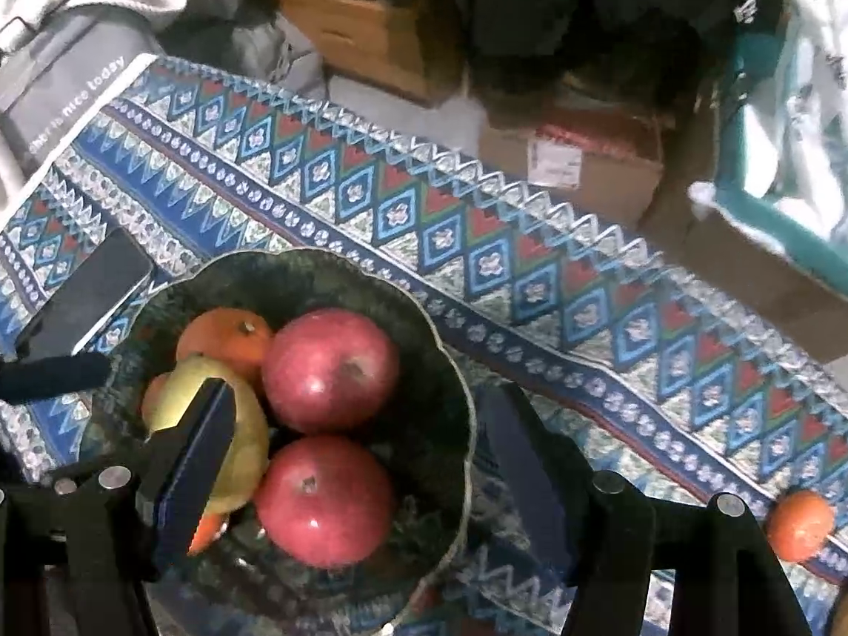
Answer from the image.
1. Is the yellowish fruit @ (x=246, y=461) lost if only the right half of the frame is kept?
yes
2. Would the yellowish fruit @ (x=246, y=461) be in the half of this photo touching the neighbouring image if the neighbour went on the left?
yes
